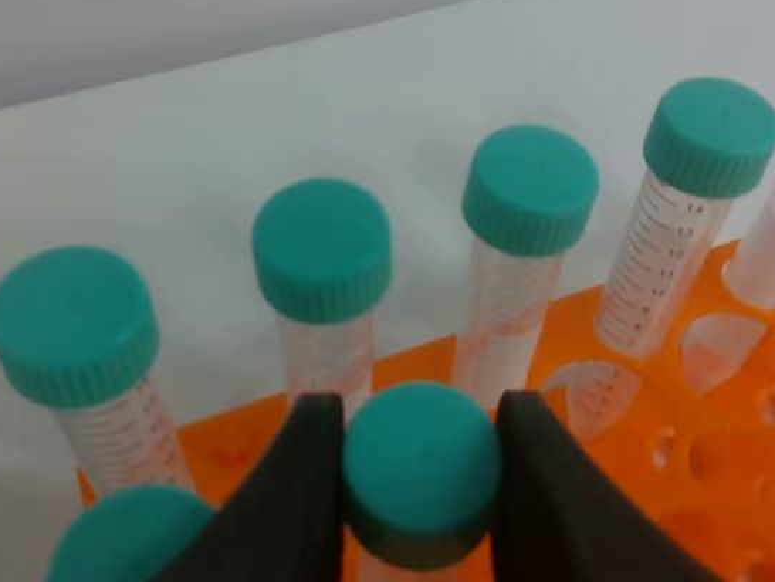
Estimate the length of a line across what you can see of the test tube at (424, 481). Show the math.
Physical size ≈ 1.8 cm
Edge pixels: (345, 481), (498, 481)
Apparent size = 498 − 345 = 153 px
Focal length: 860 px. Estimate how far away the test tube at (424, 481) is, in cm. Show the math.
Distance = focal length × physical size / apparent size = 860 × 1.8 / 153 = 10.1 cm
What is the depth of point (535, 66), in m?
0.40
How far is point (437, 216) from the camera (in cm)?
33.8
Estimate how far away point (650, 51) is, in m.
0.41
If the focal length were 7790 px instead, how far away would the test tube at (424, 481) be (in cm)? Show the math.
Distance = focal length × physical size / apparent size = 7790 × 1.8 / 153 = 91.6 cm
